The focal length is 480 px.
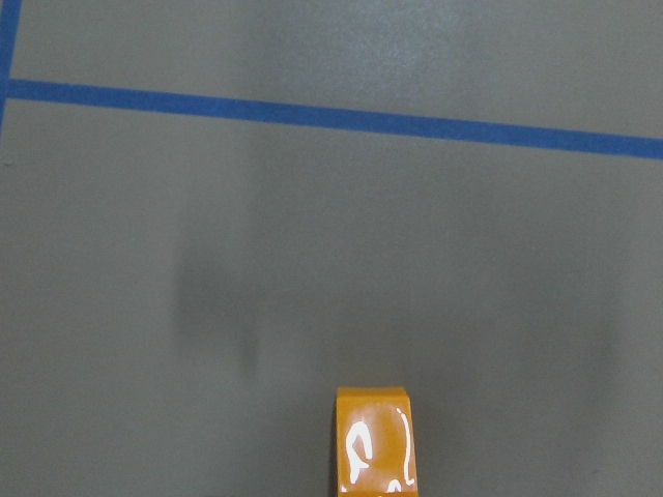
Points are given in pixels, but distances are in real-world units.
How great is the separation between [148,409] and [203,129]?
0.14 meters

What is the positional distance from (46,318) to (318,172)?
0.486 ft

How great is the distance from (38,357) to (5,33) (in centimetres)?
16.2

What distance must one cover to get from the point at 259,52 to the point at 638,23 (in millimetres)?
185

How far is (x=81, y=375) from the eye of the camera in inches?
8.93

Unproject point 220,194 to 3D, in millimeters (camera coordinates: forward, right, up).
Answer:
(231, -54, 26)

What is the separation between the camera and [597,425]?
0.22 metres

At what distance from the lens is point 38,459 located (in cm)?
22.5

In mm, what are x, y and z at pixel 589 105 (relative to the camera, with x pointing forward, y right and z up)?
(230, 123, 68)

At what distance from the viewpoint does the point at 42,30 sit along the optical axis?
9.38 inches

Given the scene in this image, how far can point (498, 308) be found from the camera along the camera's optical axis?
0.23 metres

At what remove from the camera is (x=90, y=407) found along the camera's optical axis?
226 mm

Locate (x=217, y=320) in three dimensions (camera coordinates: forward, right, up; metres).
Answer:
(0.227, -0.055, -0.035)

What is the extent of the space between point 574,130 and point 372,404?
159 mm

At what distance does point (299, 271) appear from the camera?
22.8 centimetres

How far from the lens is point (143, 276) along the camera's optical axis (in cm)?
22.9

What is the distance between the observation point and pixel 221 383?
22.5 cm

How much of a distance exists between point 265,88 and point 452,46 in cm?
9.3
